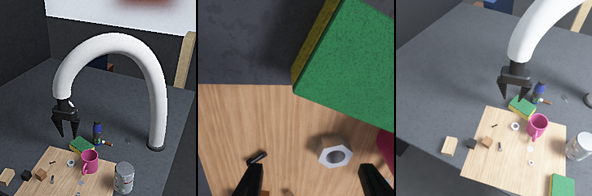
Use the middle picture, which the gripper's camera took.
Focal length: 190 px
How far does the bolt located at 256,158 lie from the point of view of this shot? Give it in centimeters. 20.9
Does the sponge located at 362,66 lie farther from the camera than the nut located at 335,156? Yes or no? No
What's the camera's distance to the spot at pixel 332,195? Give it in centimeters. 26.8
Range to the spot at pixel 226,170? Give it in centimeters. 22.8
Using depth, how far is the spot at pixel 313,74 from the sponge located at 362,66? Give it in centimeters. 3.1
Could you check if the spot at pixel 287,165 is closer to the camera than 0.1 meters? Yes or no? No
